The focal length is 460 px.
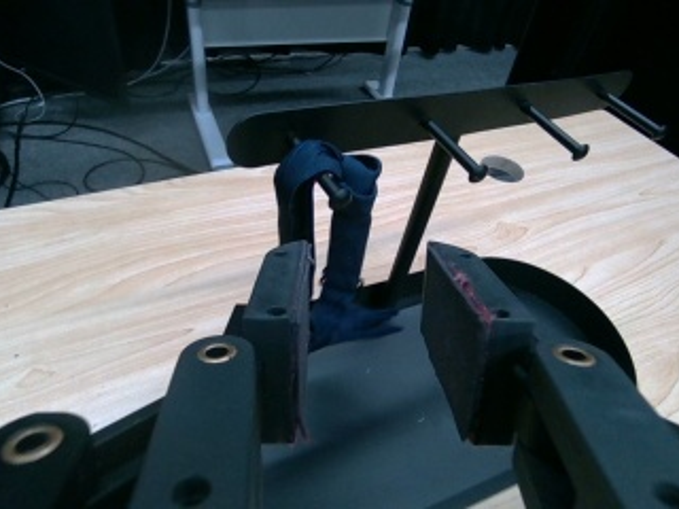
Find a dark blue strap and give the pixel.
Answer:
[346, 227]

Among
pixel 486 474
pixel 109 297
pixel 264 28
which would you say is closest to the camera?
pixel 486 474

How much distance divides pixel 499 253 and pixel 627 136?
13.05 inches

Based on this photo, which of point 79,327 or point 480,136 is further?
point 480,136

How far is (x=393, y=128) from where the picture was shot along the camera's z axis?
0.665ft

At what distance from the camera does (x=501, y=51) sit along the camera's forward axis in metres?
2.437

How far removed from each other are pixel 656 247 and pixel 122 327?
49.5cm

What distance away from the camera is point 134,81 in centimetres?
172.8

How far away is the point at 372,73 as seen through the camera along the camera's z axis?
205.5 cm

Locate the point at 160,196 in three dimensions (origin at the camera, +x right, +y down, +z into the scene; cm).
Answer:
(-16.7, -5.4, 42.2)

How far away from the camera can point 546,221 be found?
0.470 m

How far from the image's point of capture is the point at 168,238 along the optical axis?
0.388 metres

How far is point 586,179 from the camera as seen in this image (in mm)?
534

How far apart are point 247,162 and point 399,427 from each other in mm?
207

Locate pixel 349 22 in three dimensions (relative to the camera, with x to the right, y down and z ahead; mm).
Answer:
(32, -821, 1624)

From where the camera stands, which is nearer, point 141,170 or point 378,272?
point 378,272

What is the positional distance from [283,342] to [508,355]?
3.7cm

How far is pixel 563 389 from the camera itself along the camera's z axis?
62 millimetres
